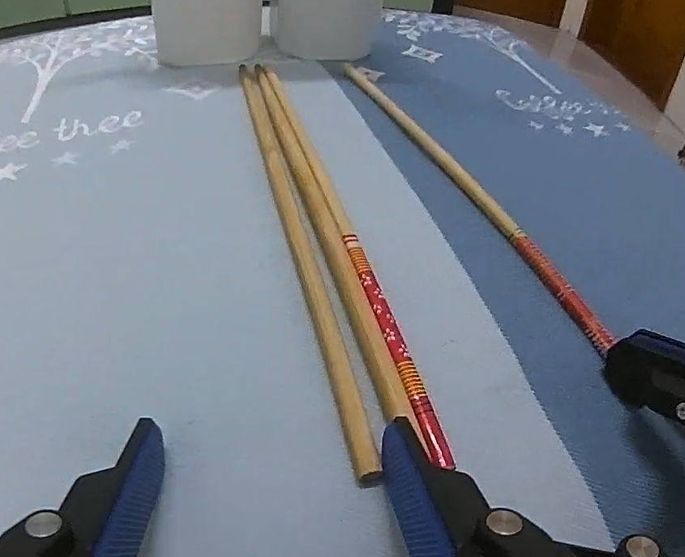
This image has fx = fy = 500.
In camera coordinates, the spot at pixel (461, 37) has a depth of 0.367 m.
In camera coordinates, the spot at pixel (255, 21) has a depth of 0.269 m.
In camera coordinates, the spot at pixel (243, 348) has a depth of 0.142 m.
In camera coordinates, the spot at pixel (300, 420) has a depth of 0.129 m.
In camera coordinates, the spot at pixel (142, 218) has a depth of 0.174 m.
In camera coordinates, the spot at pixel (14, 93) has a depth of 0.237 m.
